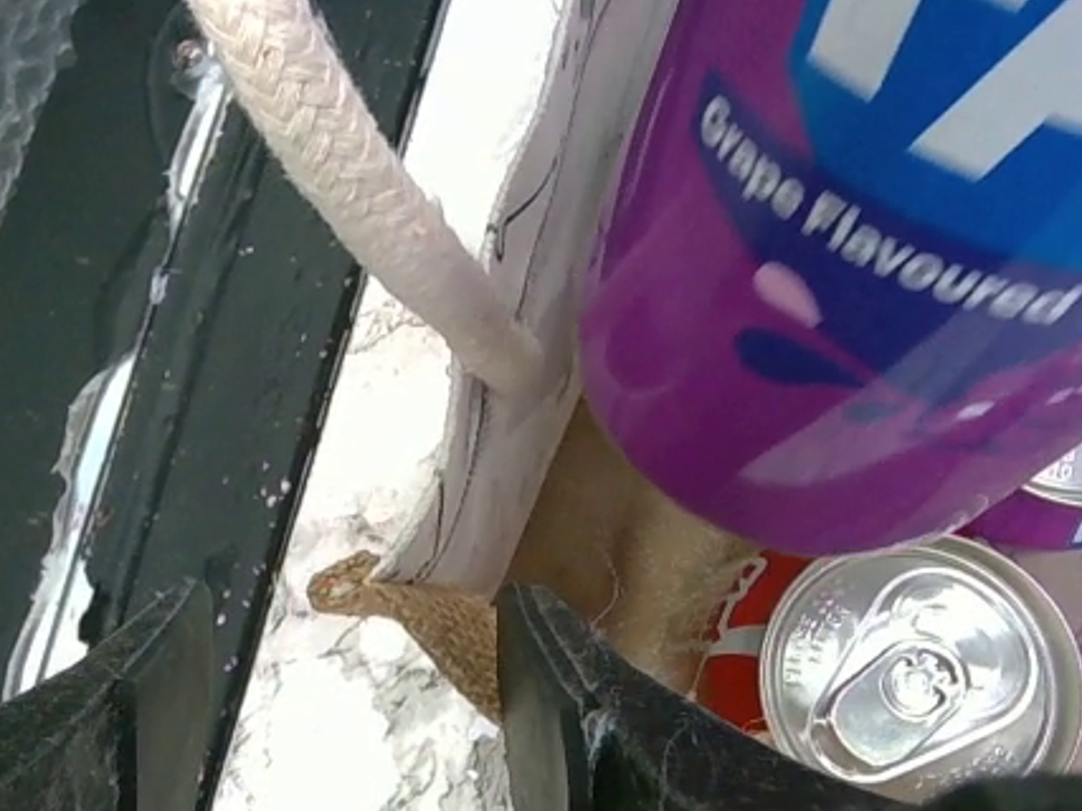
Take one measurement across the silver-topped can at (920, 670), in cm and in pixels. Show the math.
True size ≈ 5.4 cm
Endpoints: (760, 700), (1074, 643)
Apparent size = √((1074 - 760)² + (700 - 643)²) = 319 px
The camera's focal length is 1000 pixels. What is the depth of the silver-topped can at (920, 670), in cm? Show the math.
Depth = focal length × true size / apparent size = 1000 × 5.4 / 319 = 16.9 cm
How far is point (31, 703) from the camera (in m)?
0.10
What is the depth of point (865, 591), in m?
0.18
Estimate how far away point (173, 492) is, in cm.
31.8
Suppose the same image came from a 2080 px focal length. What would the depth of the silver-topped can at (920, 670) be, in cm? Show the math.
Depth = focal length × true size / apparent size = 2080 × 5.4 / 319 = 35.2 cm
